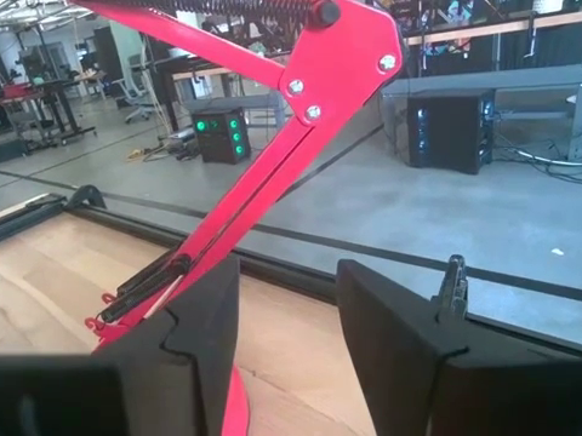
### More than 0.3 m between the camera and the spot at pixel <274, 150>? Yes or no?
No

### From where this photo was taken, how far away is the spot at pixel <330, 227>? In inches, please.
97.9 in

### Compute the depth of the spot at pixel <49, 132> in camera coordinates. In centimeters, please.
466.0 cm

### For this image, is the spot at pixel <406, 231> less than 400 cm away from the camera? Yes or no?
Yes

